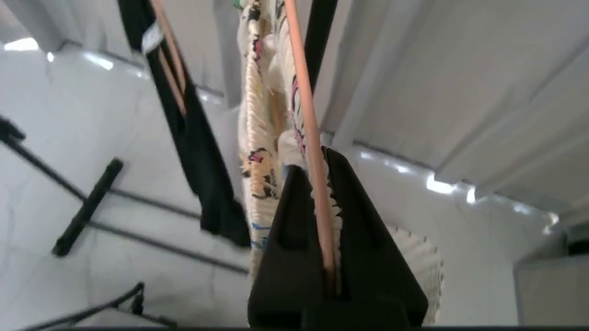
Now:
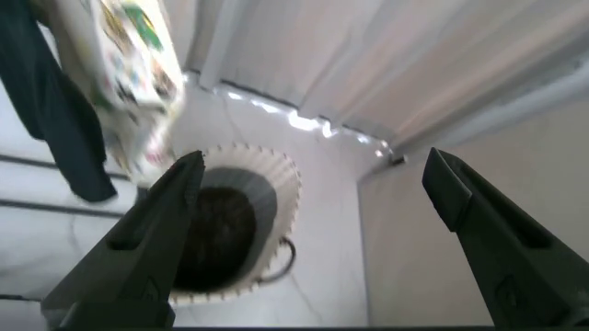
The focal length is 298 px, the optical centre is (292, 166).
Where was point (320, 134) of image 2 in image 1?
[462, 200]
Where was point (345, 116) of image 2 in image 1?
[497, 185]
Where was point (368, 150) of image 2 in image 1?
[530, 223]
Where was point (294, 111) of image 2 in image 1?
[432, 174]
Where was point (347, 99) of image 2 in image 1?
[502, 164]
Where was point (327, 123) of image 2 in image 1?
[471, 189]
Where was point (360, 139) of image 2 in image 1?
[516, 208]
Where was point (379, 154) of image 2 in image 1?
[547, 230]
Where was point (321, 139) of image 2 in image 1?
[463, 205]
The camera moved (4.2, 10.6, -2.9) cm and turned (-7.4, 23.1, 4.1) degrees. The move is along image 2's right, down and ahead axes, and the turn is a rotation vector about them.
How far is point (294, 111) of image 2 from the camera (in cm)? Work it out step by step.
In image 1: (432, 174)
Lens distortion: small
With the camera's turn undone = (432, 174) rotated by (7.4, -23.1, -4.1) degrees = (302, 131)
Parallax in y = 131 - 111 = 20 px
Pixels from centre = 131 - 166 = -35 px
Depth = (focal length * move down - pixels from centre * move ahead) / parallax = (298 * 10.6 - (-35) * (-2.9)) / 20 = (3158.8 - 101.5) / 20 = 3057.3 / 20 = 152.9 cm
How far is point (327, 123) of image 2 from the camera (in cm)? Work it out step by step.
In image 1: (471, 189)
Lens distortion: small
With the camera's turn undone = (471, 189) rotated by (7.4, -23.1, -4.1) degrees = (333, 142)
Parallax in y = 142 - 123 = 19 px
Pixels from centre = 142 - 166 = -24 px
Depth = (focal length * move down - pixels from centre * move ahead) / parallax = (298 * 10.6 - (-24) * (-2.9)) / 19 = (3158.8 - 69.6) / 19 = 3089.2 / 19 = 162.6 cm
